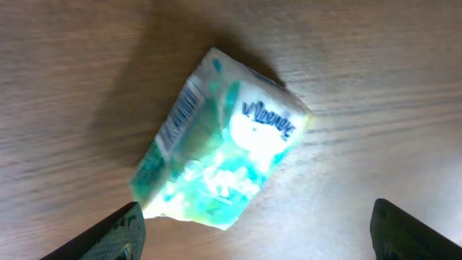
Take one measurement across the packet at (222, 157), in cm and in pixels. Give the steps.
Physical size ≈ 5.0 cm
Endpoints: (163, 123), (265, 182)
Size in the image = √((265 − 163)² + (182 − 123)²) = 118 px
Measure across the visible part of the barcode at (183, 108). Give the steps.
Physical size ≈ 2.8 cm
Endpoints: (163, 146), (195, 87)
Size in the image = √((195 − 163)² + (146 − 87)²) = 67 px
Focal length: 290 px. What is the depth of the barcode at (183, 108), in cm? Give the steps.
Distance = focal length × physical size ÷ size in the image = 290 × 2.8 ÷ 67 = 12.1 cm
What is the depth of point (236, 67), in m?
0.11
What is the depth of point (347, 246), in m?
0.28
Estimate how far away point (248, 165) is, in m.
0.12
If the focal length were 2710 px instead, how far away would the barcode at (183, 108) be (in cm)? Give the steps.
Distance = focal length × physical size ÷ size in the image = 2710 × 2.8 ÷ 67 = 113.3 cm
